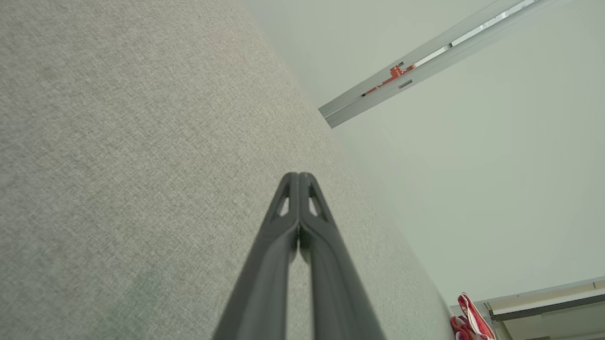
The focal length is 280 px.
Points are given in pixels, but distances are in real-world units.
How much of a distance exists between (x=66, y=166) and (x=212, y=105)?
0.120m

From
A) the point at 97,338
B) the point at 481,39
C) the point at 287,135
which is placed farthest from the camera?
the point at 481,39

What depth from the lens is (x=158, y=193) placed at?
6.37 inches

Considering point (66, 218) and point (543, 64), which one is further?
point (543, 64)

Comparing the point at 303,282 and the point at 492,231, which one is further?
the point at 492,231

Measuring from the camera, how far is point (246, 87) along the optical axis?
281 mm

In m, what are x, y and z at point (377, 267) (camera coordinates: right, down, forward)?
(0.097, 0.126, 0.357)

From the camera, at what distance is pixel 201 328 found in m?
0.155

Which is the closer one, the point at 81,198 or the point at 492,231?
the point at 81,198

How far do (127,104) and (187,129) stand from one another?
42 mm

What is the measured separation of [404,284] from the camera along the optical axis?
0.413 m

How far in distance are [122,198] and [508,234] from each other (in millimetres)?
1092

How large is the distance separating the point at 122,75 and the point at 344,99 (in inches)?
25.72

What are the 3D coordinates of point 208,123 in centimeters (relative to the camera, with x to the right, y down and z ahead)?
(-7.5, -3.7, 21.5)

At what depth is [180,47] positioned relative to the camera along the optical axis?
22.5cm

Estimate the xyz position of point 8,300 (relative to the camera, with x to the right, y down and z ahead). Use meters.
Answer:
(-0.121, 0.054, 0.100)

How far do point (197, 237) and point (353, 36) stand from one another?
65.2 centimetres

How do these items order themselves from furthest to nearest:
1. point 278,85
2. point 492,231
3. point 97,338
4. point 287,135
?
point 492,231
point 278,85
point 287,135
point 97,338

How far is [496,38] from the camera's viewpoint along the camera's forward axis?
1.999 ft

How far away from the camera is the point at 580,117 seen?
2.162 feet

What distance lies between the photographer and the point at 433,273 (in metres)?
1.072

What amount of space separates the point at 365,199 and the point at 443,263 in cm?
80.0

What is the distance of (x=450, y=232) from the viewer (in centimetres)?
94.4
